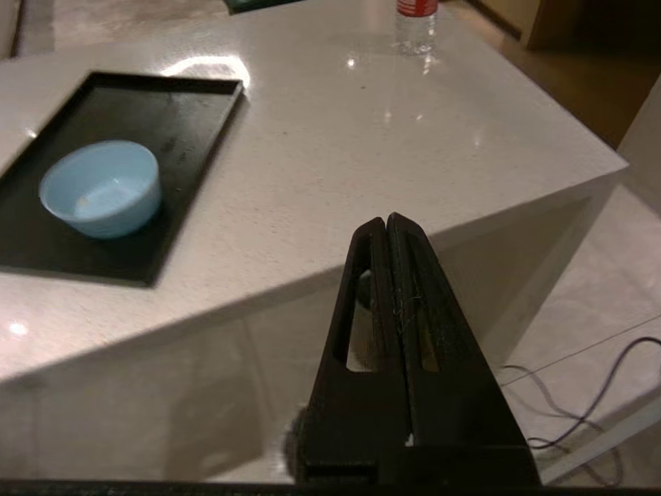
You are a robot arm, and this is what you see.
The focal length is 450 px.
the dish broader than 84 mm
Answer: Yes.
I'd like the distance from the camera to the dish. [mm] Roughly is fine.
Answer: 531 mm.
distance from camera to the tray? [mm] Roughly is fine.
Answer: 603 mm.
